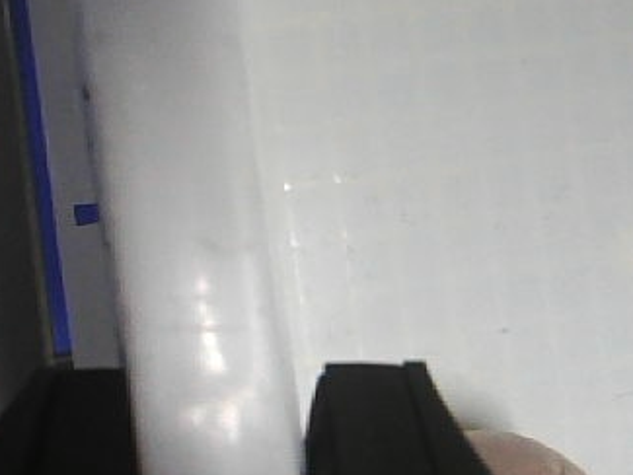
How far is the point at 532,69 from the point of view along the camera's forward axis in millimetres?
344

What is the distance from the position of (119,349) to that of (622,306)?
299 mm

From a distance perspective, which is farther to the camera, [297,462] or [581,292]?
[581,292]

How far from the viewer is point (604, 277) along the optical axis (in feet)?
1.160

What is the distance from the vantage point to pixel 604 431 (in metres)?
0.351

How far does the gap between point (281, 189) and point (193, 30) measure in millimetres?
234

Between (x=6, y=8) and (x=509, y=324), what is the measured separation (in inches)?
8.52

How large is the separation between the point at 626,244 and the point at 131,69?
0.990 ft

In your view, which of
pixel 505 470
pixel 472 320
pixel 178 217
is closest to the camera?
pixel 178 217

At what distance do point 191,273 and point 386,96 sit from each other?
9.99 inches

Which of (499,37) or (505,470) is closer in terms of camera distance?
(505,470)

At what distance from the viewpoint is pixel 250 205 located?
0.084m

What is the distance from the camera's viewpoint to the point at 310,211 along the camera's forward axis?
1.052ft

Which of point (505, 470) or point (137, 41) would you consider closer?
point (137, 41)

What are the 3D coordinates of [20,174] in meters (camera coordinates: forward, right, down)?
(0.356, -0.112, -0.024)

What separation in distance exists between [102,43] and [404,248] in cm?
25.4

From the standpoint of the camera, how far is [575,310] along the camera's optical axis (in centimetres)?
35.0

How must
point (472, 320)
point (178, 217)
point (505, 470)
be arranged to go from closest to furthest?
point (178, 217) < point (505, 470) < point (472, 320)

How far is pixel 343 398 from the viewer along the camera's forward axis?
9.9cm

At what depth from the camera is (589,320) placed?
351mm

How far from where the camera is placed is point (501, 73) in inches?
13.41

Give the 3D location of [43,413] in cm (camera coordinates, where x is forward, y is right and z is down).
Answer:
(9.7, -2.8, 1.8)

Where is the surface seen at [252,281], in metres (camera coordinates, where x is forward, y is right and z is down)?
(0.083, -0.006, 0.004)
